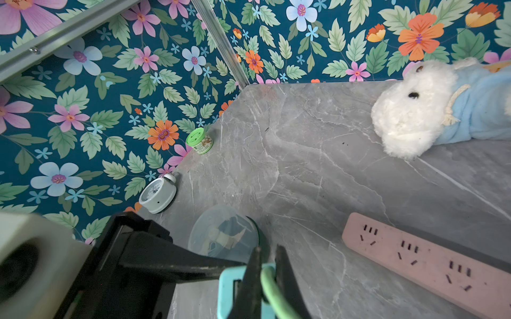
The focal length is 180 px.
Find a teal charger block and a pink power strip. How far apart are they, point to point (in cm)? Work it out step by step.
Teal charger block: pixel (231, 277), depth ≈ 9.6 cm
Pink power strip: pixel (474, 285), depth ≈ 17.3 cm
Gap in the image plane ≈ 22.8 cm
Depth gap = 17.3 - 9.6 = 7.7 cm
Distance = √(gap in the image plane² + depth gap²) = √(22.8² + 7.7²) = 24.1 cm
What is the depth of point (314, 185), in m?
0.340
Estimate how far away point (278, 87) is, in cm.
62.3
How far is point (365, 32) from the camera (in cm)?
39.7
